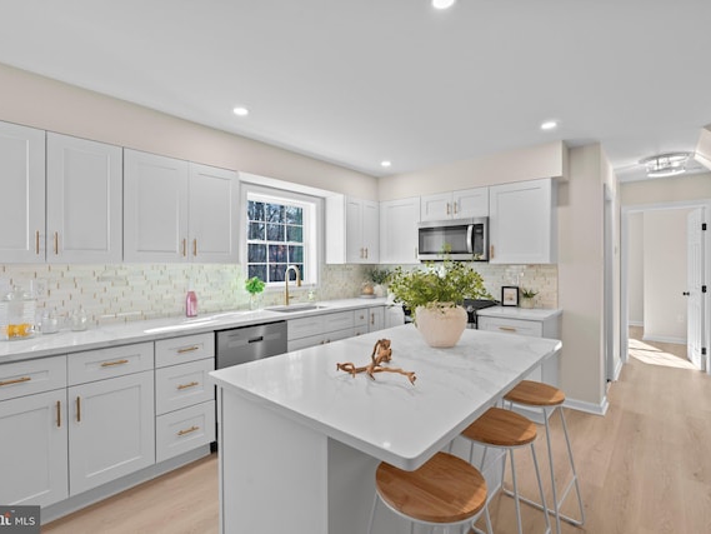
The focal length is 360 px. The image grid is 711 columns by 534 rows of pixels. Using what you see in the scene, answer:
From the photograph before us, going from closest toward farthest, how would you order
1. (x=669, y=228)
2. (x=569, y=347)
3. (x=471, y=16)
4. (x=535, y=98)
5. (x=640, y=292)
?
(x=471, y=16)
(x=535, y=98)
(x=569, y=347)
(x=669, y=228)
(x=640, y=292)

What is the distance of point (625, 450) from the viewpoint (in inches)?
109

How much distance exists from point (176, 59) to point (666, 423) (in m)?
4.69

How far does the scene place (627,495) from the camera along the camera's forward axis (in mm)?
2226

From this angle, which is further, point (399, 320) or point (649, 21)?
point (399, 320)

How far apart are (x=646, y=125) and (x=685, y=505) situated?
2744 millimetres

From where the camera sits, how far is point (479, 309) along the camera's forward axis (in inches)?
150

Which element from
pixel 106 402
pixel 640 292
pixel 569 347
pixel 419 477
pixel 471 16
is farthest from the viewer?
pixel 640 292

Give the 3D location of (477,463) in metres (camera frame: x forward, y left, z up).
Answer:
(2.02, -0.68, -1.09)

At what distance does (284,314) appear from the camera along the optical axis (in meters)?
3.16

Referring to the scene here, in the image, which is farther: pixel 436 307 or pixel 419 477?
pixel 436 307

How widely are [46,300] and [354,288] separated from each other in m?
3.22

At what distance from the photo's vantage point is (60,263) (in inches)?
87.6

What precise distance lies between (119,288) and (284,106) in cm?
183

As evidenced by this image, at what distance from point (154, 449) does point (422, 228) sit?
3326 millimetres

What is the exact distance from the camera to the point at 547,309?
12.0 ft

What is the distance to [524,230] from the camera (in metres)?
3.63

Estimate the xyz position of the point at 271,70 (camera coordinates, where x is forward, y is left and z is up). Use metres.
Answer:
(2.15, 0.50, 1.17)

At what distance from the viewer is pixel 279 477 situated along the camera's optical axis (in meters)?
1.24

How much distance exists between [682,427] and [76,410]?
4.55 m

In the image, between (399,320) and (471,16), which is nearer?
(471,16)

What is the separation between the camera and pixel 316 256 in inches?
173

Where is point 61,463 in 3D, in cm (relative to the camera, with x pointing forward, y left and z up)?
(197, 161, -107)
